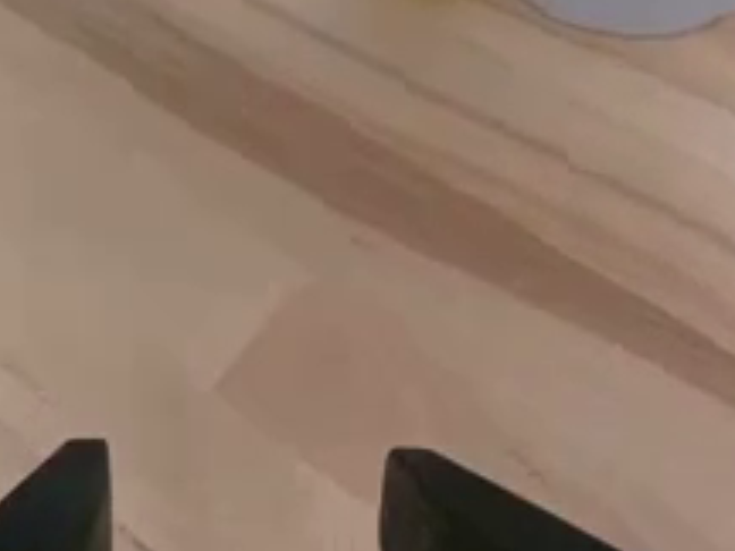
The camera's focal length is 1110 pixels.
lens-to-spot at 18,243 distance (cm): 34
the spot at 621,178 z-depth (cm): 35
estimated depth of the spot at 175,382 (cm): 32
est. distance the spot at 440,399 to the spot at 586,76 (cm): 11
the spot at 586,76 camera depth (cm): 36
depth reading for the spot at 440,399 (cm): 32
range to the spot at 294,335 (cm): 33
